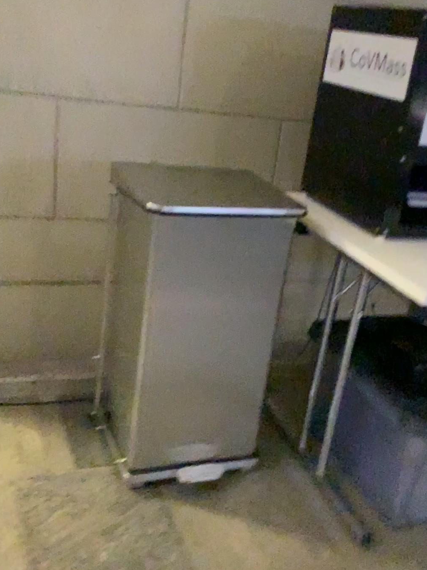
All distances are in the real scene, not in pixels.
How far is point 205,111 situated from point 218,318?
88 cm

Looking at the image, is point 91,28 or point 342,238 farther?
point 91,28

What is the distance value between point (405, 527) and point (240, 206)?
94cm

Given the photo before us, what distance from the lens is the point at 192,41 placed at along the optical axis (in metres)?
2.12

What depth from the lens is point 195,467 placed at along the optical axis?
1.82 metres

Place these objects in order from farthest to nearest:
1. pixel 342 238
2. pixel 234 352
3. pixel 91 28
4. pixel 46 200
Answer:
pixel 46 200 > pixel 91 28 > pixel 234 352 > pixel 342 238

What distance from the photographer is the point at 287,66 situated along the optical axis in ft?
7.42

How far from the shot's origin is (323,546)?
1.64m

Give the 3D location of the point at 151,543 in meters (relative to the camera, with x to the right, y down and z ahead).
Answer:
(-0.15, 0.61, 1.58)

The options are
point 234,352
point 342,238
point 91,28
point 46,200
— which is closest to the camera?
point 342,238

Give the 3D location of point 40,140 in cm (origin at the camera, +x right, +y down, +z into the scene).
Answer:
(-53, -44, 209)

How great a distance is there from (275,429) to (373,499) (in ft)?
1.57

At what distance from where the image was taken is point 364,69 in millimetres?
1632

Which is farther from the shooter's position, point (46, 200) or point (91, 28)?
point (46, 200)

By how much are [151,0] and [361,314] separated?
115 centimetres

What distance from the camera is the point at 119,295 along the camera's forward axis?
6.49 ft

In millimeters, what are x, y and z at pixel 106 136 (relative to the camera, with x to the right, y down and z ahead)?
(-336, -469, 2147)

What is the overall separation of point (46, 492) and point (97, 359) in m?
0.58

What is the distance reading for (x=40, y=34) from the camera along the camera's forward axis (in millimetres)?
1977

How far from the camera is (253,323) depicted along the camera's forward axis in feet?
5.53

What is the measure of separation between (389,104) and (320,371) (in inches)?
31.2

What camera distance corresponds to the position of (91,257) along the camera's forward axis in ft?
7.53
